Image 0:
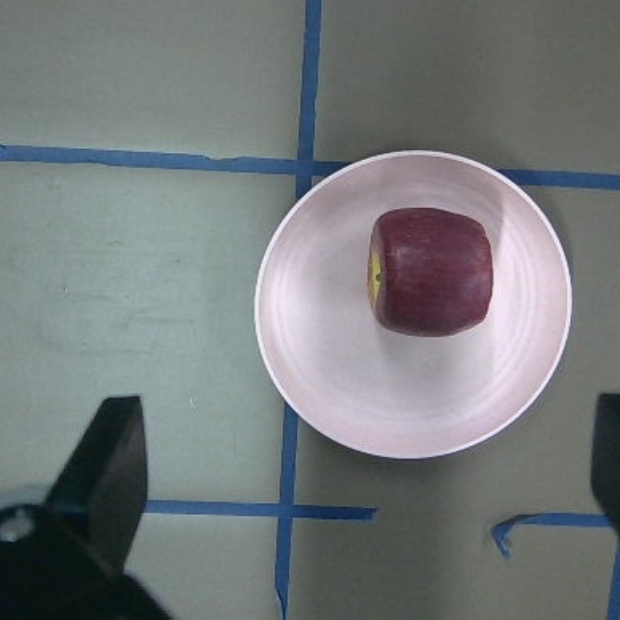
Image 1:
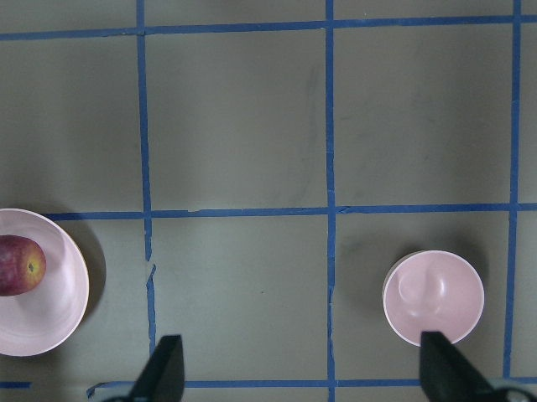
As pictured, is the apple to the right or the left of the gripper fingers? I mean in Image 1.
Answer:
left
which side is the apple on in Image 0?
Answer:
right
